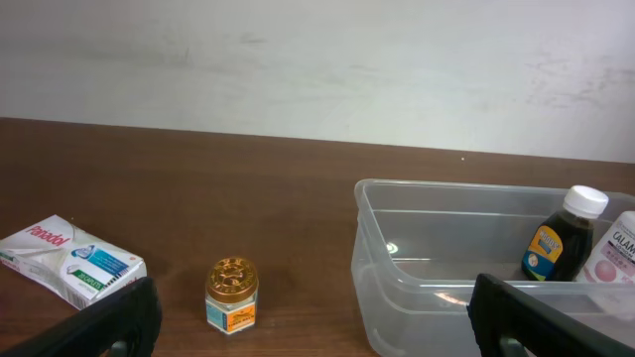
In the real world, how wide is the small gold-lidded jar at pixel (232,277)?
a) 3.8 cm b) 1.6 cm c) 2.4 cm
a) 3.8 cm
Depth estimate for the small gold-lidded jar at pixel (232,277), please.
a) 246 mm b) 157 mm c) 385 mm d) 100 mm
a) 246 mm
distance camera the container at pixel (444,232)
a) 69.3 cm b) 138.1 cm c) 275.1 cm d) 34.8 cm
d) 34.8 cm
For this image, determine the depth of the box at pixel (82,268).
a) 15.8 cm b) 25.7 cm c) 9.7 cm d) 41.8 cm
b) 25.7 cm
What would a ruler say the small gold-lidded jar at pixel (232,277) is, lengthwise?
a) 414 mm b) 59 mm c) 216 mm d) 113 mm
b) 59 mm
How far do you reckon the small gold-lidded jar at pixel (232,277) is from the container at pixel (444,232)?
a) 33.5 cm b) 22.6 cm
b) 22.6 cm
